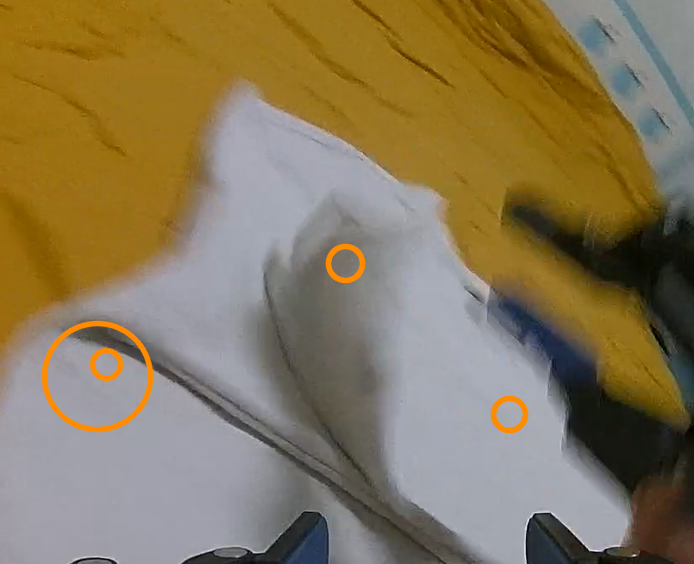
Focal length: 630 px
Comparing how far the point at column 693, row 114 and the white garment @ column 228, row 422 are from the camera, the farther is the point at column 693, row 114.
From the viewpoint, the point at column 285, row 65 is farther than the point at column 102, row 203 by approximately 28.6 cm.
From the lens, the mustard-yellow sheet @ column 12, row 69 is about 26.6 cm away.
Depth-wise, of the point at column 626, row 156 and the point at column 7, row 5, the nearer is the point at column 7, row 5.
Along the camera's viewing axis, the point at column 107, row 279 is 25.4 cm out.
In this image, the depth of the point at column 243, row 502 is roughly 24.5 cm.
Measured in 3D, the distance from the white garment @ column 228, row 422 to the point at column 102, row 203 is 11.6 cm.
